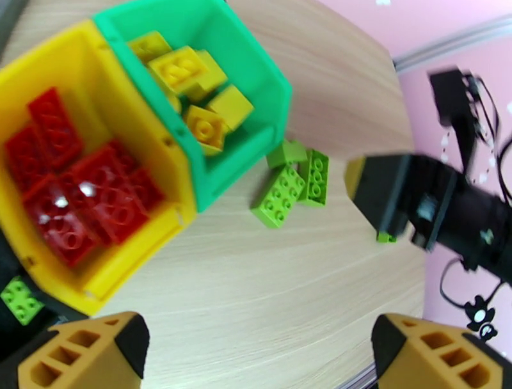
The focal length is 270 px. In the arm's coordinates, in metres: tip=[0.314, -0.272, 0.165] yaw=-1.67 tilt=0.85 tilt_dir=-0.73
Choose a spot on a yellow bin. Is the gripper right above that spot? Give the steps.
Yellow bin: at (128, 269)
Spot straight below the gripper: (159, 279)
Offset right in the picture ≈ -0.032 m
Offset up in the picture ≈ 0.013 m
Picture right, in the arm's axes = (cos(yaw), sin(yaw)) = (cos(-1.67), sin(-1.67)) = (-0.099, -0.995)
Picture up, in the arm's axes = (-sin(yaw), cos(yaw)) = (0.995, -0.099)
Move = offset right × picture right + offset up × picture up = -0.032 × (-0.099, -0.995) + 0.013 × (0.995, -0.099) = (0.016, 0.031) m
New position = tip + move = (0.314, -0.272) + (0.016, 0.031) = (0.330, -0.241) m
Length of the move = √(0.016² + 0.031²) = 0.035 m
Lined up (within 0.02 m)? 0.035 ≥ 0.02, so no
